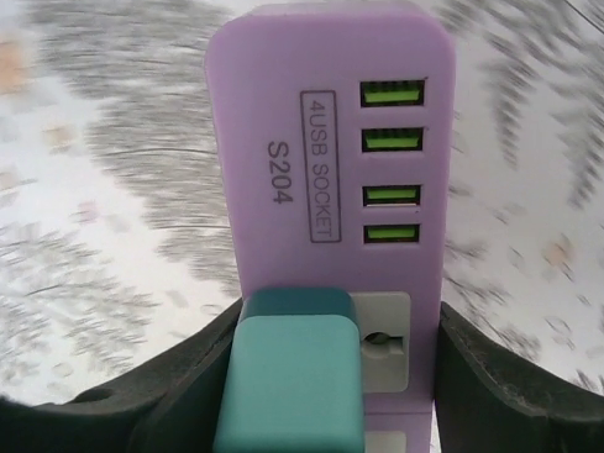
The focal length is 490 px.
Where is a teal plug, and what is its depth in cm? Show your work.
Position in the image: (292, 421)
Edge pixels: (219, 415), (363, 415)
Size in pixels = 363 - 219 = 144 px
Physical size ≈ 2.6 cm
Distance from the camera = focal length · physical size / size in pixels = 490 · 2.6 / 144 = 8.8 cm
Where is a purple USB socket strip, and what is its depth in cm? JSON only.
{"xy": [326, 137], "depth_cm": 9.8}
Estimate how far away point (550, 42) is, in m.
0.156
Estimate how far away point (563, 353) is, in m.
0.199
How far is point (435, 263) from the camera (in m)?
0.112
